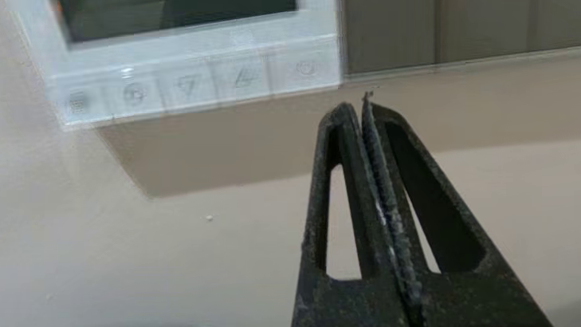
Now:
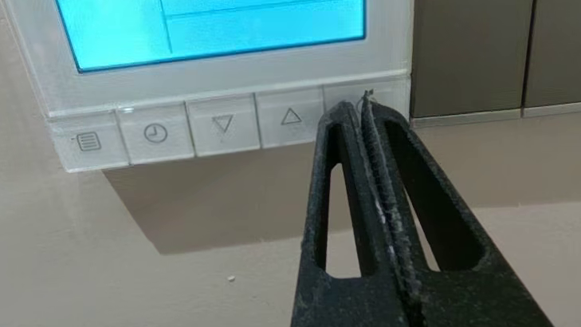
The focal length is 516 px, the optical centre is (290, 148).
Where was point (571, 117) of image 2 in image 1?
[491, 71]
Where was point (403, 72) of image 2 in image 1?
[334, 35]
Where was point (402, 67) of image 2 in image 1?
[332, 31]
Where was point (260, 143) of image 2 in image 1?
[217, 98]
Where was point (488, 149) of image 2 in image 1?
[421, 101]
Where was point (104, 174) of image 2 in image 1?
[96, 129]
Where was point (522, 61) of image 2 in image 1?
[434, 23]
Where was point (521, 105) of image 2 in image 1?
[435, 62]
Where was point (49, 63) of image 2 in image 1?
[45, 36]
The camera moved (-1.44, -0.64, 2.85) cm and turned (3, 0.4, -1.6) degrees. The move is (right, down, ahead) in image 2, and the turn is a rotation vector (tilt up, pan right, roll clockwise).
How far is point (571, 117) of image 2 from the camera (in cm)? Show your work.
In image 1: (491, 71)
Lens distortion: small
Without the rotation = (491, 71) rotated by (-3, -0.4, 1.6) degrees = (487, 104)
Parallax in x = 487 - 571 = -84 px
Pixels from centre = 487 - 290 = 197 px
Depth = (focal length · move right - pixels from centre · move ahead) / parallax = (516 · (-1.44) - 197 · 2.85) / (-84) = (-743.04 - 561.45) / (-84) = -1304.49 / (-84) = 15.5 cm
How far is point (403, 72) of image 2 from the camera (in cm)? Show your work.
In image 1: (334, 35)
Lens distortion: small
Without the rotation = (334, 35) rotated by (-3, -0.4, 1.6) degrees = (333, 64)
Parallax in x = 333 - 403 = -70 px
Pixels from centre = 333 - 290 = 43 px
Depth = (focal length · move right - pixels from centre · move ahead) / parallax = (516 · (-1.44) - 43 · 2.85) / (-70) = (-743.04 - 122.55) / (-70) = -865.59 / (-70) = 12.4 cm
